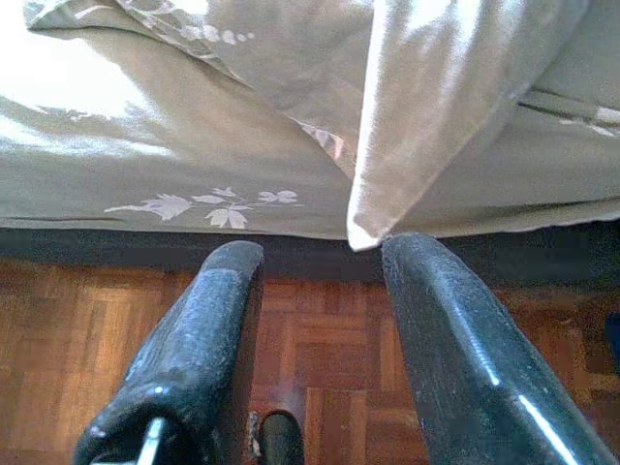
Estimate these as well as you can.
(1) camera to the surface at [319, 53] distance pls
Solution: 20.7 centimetres
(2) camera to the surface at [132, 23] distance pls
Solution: 28.9 centimetres
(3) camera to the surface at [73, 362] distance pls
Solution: 69.2 centimetres
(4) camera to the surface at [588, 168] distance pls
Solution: 30.4 centimetres
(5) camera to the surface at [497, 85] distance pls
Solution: 19.6 centimetres
